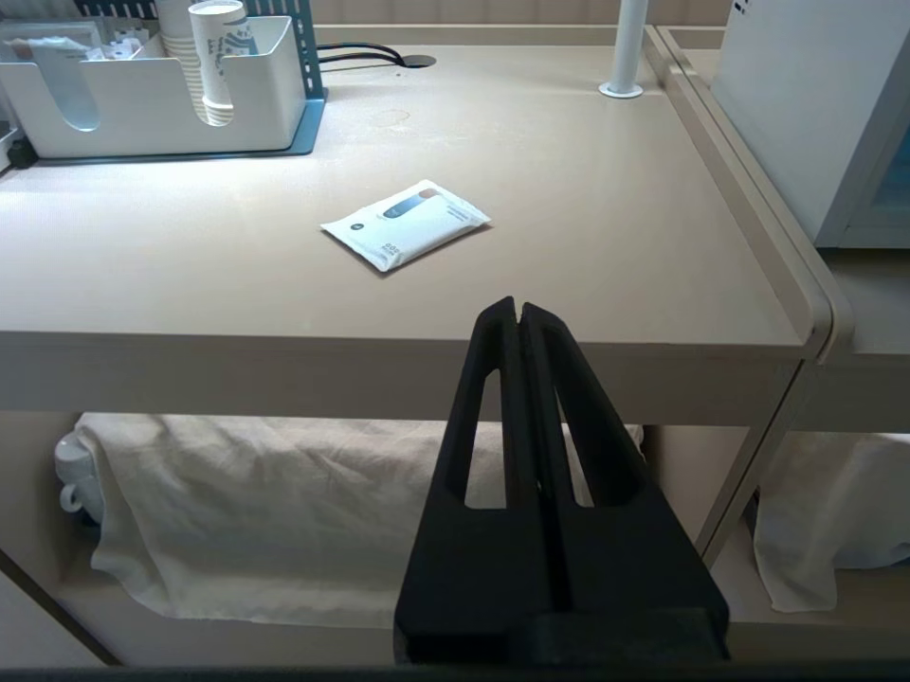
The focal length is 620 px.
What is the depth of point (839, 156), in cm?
47.5
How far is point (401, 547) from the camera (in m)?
0.807
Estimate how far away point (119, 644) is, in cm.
92.3
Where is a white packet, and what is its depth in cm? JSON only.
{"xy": [424, 216], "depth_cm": 56.8}
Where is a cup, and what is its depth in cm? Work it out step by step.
Location: (209, 29)
Opposite edges: (199, 56), (256, 46)
Span in the image = sqrt((256 - 199)^2 + (56 - 46)^2) = 58 px
Actual span: about 5.6 cm
Distance from the camera = focal length * actual span / span in the image = 620 * 5.6 / 58 = 59.9 cm
